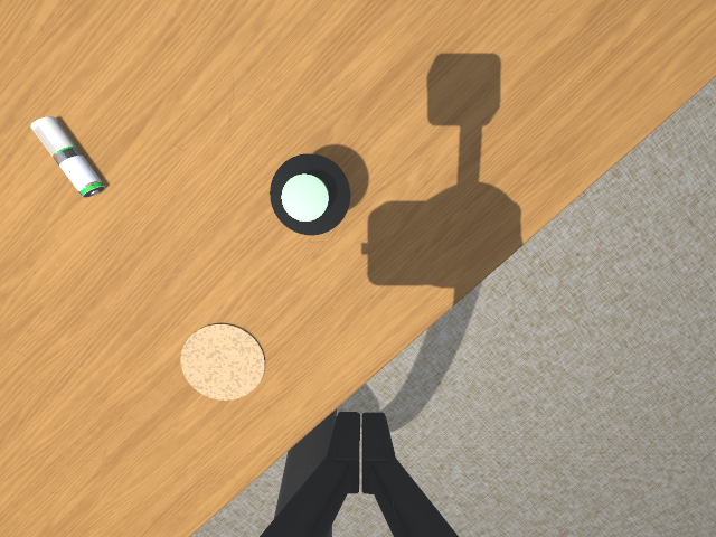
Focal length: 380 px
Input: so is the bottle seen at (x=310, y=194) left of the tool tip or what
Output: yes
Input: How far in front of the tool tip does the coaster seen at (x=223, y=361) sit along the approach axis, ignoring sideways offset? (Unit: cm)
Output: That'd be 23.9 cm.
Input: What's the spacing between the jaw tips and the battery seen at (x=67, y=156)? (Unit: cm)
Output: The fingertips are 35.9 cm from the battery seen at (x=67, y=156).
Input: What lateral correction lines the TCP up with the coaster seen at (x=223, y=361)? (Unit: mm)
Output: Should be 147 mm to the left.
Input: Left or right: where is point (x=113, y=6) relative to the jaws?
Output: Easy: left.
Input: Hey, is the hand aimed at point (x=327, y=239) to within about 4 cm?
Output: no
